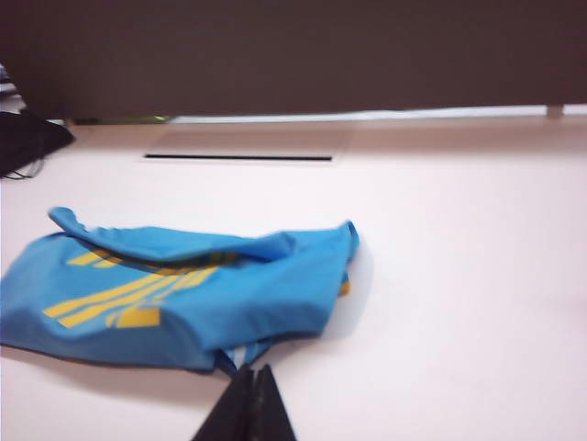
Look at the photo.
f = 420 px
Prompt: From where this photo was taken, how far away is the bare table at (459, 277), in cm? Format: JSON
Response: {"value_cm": 43.0}

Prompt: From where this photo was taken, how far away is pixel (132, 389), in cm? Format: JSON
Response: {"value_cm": 39.1}

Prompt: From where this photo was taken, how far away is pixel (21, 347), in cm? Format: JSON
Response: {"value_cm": 45.3}

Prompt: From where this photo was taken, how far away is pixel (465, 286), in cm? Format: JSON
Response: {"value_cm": 41.9}

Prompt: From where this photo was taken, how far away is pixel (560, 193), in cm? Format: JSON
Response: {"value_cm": 50.4}

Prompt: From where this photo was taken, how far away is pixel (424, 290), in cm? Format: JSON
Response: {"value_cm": 42.3}

